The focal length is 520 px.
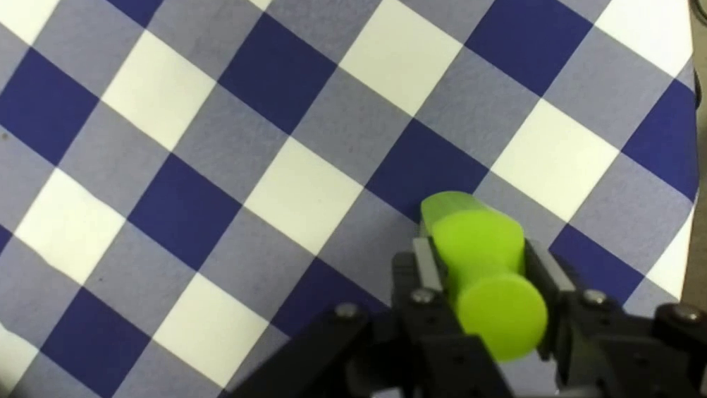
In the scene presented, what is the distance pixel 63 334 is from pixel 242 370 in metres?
0.093

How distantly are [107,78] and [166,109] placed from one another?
3.3 centimetres

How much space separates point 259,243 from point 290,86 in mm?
78

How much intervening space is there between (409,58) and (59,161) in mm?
180

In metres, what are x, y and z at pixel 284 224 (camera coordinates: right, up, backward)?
(-0.034, -0.012, -0.256)

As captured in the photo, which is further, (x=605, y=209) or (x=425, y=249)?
(x=605, y=209)

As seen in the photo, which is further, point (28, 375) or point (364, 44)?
point (28, 375)

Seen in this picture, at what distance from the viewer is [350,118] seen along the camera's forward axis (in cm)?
25.1

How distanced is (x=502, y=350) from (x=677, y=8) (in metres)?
0.195

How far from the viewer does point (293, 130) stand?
0.254 metres

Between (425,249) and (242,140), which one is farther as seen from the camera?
(242,140)

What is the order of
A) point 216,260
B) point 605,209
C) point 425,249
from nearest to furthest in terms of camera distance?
point 425,249 < point 605,209 < point 216,260

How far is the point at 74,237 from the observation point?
267 mm

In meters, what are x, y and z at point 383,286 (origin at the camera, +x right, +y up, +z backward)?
(0.015, -0.043, -0.252)

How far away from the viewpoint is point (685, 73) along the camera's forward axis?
23.4 cm

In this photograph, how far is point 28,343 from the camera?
271 mm

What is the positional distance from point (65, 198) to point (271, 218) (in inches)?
4.09

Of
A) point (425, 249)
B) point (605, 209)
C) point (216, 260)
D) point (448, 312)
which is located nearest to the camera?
point (448, 312)

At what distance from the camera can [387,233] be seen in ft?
0.822

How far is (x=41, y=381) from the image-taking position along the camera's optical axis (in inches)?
10.64

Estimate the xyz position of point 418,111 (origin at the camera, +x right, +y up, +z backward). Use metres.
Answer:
(0.031, 0.042, -0.247)

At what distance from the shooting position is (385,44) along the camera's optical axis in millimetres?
248

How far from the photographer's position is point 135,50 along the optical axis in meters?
0.260
